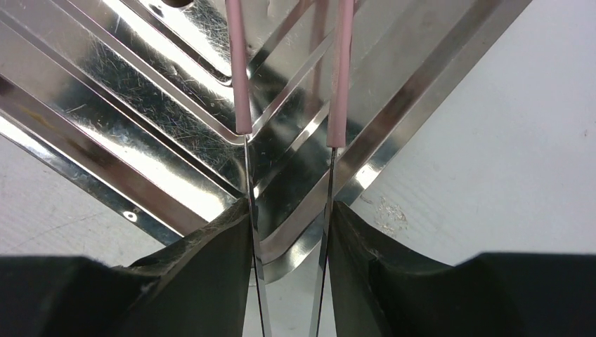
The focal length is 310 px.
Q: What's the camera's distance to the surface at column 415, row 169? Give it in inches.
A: Around 7.1 inches
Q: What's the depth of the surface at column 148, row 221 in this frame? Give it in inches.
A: Around 6.4 inches
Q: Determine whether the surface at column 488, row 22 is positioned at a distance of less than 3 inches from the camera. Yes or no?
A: No
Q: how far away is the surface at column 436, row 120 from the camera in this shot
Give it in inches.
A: Around 6.9 inches
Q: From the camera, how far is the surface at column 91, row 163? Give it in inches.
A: Around 6.2 inches
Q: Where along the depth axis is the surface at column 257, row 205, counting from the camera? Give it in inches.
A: Around 6.8 inches
